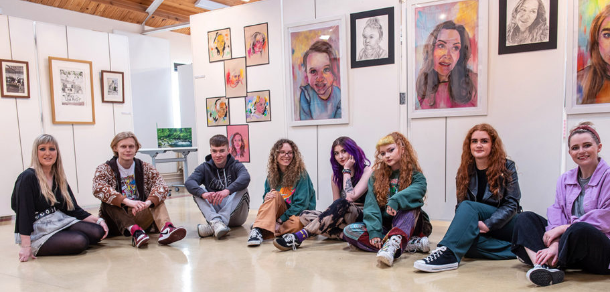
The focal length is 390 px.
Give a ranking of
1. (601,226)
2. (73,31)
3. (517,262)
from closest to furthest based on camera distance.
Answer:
(601,226), (517,262), (73,31)

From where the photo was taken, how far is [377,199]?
3.10 meters

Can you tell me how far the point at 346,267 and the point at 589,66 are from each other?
271cm

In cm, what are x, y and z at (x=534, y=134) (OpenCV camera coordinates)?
(210, -10, 356)

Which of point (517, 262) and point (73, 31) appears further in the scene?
point (73, 31)

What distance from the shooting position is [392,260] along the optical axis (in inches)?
105

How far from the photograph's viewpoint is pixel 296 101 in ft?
15.3

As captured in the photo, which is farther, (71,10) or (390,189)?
(71,10)

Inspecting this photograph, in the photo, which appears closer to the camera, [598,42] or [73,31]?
[598,42]

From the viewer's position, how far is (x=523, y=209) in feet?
12.0

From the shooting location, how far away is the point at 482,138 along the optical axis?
293 centimetres

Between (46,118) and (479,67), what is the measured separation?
556 cm

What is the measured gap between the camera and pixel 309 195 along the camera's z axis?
3.79m

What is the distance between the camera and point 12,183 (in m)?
5.06

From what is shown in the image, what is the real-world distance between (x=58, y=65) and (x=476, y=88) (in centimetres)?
550

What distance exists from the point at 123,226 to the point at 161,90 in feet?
20.1

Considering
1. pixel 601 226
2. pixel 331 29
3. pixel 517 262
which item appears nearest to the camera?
pixel 601 226

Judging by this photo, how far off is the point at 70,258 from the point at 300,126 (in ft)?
8.70

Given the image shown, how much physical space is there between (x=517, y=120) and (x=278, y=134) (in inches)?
103

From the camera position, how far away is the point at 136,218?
3754 millimetres

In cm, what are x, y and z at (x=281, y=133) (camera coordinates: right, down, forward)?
(-29, -15, 482)

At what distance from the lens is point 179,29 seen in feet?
31.2

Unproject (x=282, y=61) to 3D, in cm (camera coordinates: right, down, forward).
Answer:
(-27, -102, 476)
